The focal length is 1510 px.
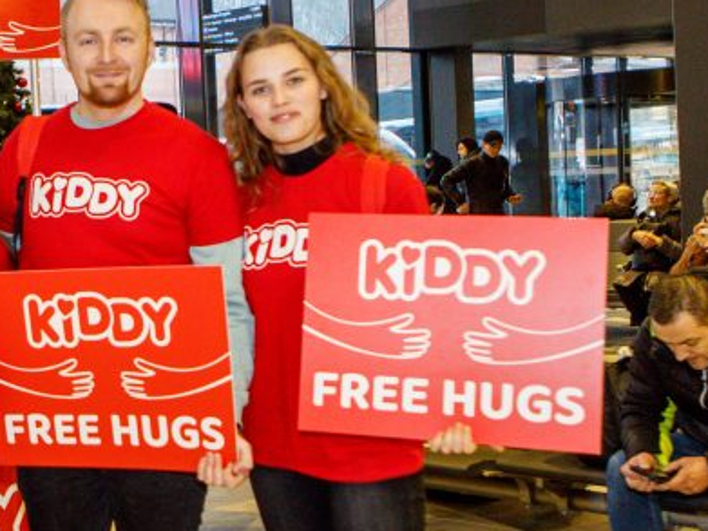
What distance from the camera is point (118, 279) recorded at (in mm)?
2696

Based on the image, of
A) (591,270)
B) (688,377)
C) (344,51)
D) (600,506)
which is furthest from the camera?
(344,51)

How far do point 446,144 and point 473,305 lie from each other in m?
17.6

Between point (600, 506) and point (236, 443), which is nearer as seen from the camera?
point (236, 443)

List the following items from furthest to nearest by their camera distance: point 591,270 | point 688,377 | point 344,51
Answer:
point 344,51, point 688,377, point 591,270

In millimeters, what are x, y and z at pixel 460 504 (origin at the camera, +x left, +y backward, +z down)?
(-474, -6672, 1061)

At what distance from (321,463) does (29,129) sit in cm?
90

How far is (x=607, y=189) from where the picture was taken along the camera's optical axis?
22.4m

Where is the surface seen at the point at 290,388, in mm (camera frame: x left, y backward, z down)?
(113, -2684, 220)

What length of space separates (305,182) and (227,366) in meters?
0.36

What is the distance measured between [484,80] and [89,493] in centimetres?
1865

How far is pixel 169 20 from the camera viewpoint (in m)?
17.0

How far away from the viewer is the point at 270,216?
276 centimetres

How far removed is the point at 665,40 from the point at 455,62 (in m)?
2.95

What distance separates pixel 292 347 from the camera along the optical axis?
106 inches

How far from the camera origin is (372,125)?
2782 millimetres

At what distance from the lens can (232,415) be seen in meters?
2.67

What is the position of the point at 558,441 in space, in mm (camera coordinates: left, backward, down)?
(-344, -2547, 296)

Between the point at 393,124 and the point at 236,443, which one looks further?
the point at 393,124

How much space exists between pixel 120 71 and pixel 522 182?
19.3m

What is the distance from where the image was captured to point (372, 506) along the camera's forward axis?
2576 mm

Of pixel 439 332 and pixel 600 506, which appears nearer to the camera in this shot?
pixel 439 332

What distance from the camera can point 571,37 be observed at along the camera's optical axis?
778 inches
